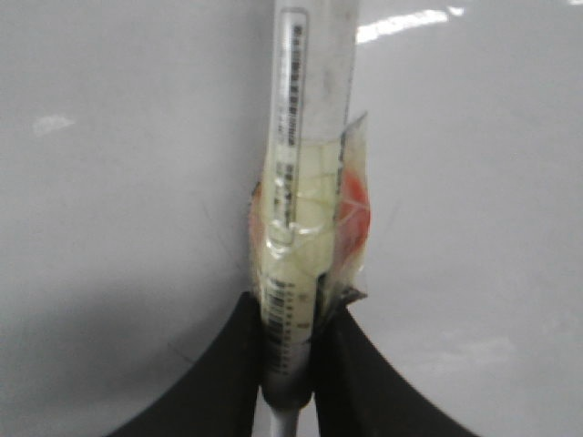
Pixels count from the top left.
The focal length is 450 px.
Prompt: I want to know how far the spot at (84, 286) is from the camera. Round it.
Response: approximately 13 cm

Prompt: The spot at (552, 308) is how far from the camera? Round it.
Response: approximately 15 cm

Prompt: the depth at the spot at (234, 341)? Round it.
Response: approximately 9 cm

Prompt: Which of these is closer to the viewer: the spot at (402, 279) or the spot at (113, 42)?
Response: the spot at (113, 42)

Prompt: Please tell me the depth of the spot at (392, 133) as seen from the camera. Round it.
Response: approximately 12 cm

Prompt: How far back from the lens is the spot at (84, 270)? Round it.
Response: approximately 13 cm

